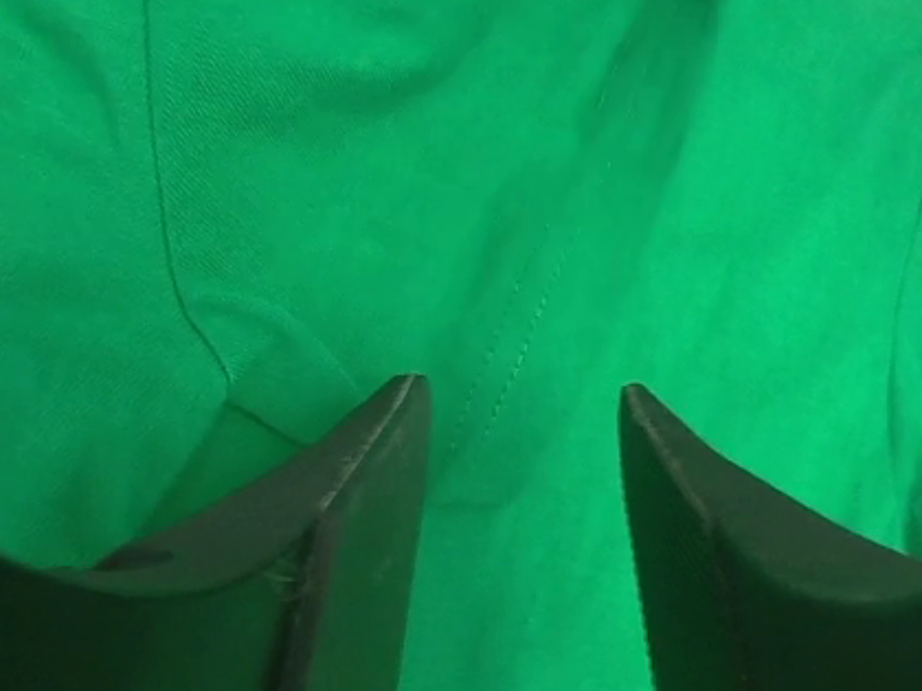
Need depth of the green shirt located at column 275, row 86 from the camera.
15.5 cm
Right or left: which way to slide the gripper toward the green shirt located at column 275, row 86?
left
